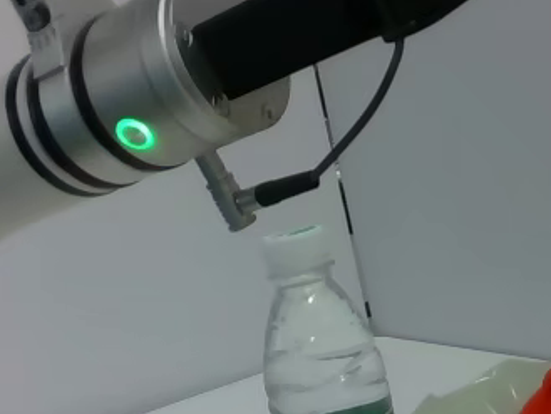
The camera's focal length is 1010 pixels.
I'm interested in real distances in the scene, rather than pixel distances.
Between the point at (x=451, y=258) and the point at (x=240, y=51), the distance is 579 mm.
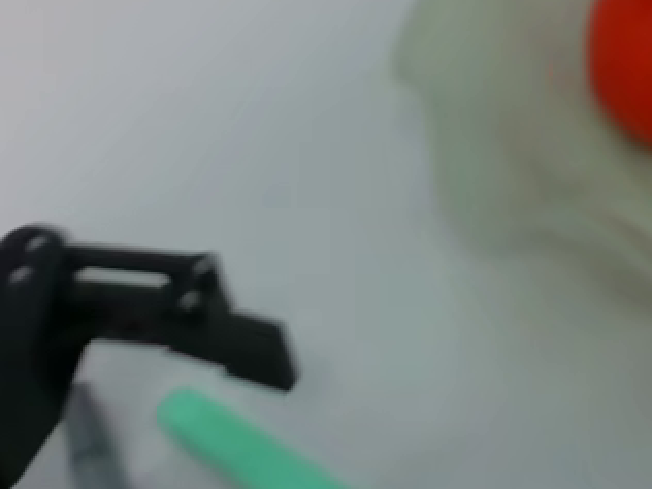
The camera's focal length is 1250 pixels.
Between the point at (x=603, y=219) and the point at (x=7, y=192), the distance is 255 mm.
